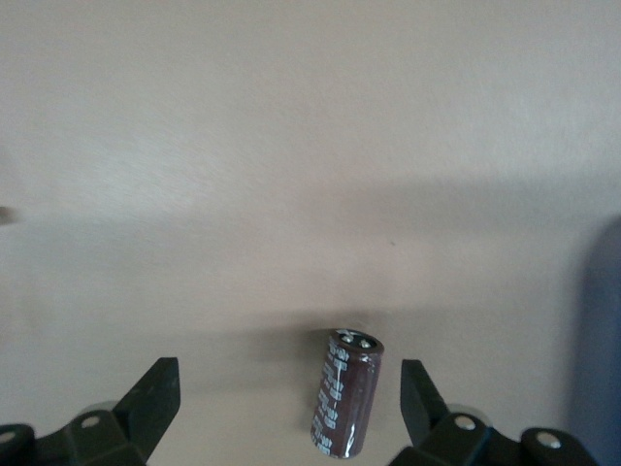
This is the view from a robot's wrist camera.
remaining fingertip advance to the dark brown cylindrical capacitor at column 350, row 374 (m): 0.031
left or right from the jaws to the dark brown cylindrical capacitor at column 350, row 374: right
